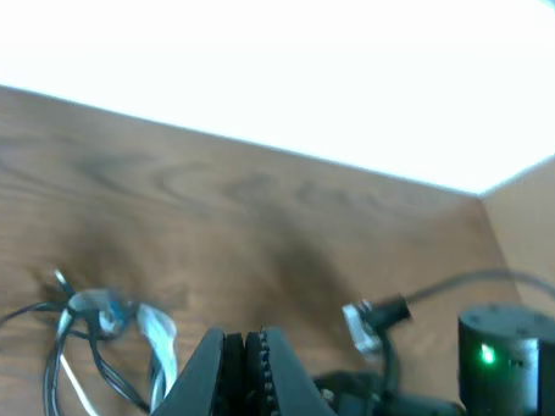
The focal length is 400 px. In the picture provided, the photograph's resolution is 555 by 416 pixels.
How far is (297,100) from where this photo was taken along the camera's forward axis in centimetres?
59.4

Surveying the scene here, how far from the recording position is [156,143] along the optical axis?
554 mm

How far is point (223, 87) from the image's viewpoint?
1.775 ft

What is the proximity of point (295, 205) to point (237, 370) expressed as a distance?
1.880 ft

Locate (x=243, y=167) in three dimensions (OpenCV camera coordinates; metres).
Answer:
(-0.055, -0.063, 0.625)

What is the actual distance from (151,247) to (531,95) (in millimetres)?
651

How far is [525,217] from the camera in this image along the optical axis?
0.91 metres

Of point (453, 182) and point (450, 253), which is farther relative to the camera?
point (453, 182)

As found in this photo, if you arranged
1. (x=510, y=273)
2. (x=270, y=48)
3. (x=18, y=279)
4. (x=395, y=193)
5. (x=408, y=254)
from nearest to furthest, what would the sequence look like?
(x=18, y=279) < (x=270, y=48) < (x=408, y=254) < (x=395, y=193) < (x=510, y=273)

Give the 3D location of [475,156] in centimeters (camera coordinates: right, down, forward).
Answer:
(40.0, -10.4, 84.0)

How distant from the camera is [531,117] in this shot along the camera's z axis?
74.6 cm

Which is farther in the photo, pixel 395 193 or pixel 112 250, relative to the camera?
pixel 395 193

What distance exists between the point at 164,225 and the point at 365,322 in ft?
0.94

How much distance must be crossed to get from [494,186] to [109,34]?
891 mm

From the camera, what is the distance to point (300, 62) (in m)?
0.53

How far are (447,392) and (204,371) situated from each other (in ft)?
2.29

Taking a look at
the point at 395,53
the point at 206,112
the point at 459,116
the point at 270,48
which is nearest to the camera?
the point at 270,48

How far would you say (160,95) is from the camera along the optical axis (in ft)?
1.75

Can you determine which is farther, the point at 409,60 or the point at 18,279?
the point at 409,60

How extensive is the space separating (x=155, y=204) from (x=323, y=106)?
295 millimetres

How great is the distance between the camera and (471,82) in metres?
0.63

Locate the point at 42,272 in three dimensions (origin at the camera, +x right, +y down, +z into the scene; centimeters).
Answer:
(-25.1, 6.9, 40.0)

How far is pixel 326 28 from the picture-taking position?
486mm
